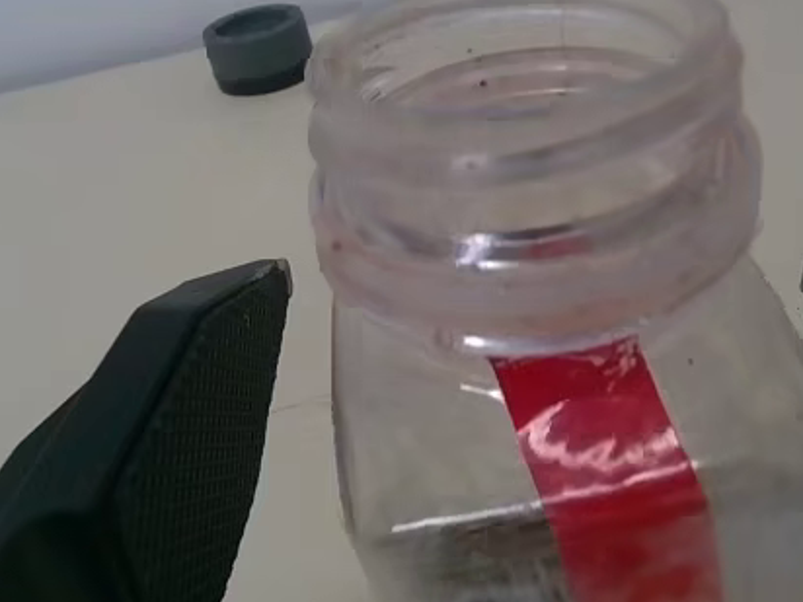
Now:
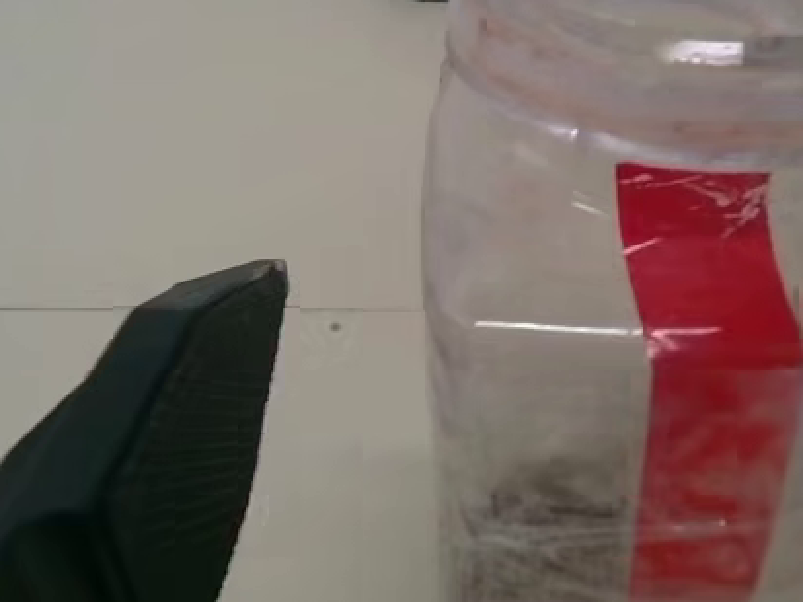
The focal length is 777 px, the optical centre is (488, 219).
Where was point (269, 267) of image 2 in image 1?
on the gripper
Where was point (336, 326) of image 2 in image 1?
hidden
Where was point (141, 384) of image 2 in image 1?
on the gripper
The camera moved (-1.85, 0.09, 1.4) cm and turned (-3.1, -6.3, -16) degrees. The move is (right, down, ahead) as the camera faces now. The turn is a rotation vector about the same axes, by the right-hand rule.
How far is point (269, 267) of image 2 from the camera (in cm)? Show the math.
In image 1: it moves with the camera, so can't triangulate
Depth ~ 9.5 cm
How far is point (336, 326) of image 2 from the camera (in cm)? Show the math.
In image 1: hidden, so can't triangulate
Depth ~ 23.8 cm
